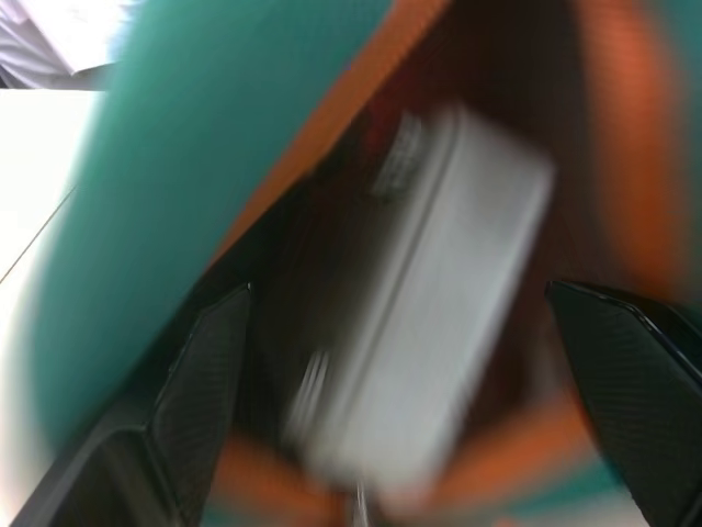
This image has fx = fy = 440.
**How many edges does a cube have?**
Twelve edges

**What depth does the camera see the surface at x=406, y=331 at?**
It's 9.5 cm away.

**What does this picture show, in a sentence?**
It shows a close, blurry view between two black gripper fingers of a pale grey, box-like object inside a green item with orange edging.

**Is it the surface at x=442, y=368 or the surface at x=631, y=441 that's closer to the camera?**
The closer one is the surface at x=631, y=441.

**Nearer to camera: the surface at x=184, y=369, or the point at pixel x=428, y=296?**
The surface at x=184, y=369 is closest.

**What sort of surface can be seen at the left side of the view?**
There is a plain white surface with a thin dark line across it.

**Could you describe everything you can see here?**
A blurry, pale grey box-like object lies inside a dark opening, which is edged with orange and surrounded by green material. Two black gripper fingers reach in from the lower left and the right. A white surface shows at the left, with something pale and greyish in the top left corner.

**Is the distance from the camera to the surface at x=580, y=280 greater than the distance to the surface at x=136, y=451? Answer yes or no.**
Yes

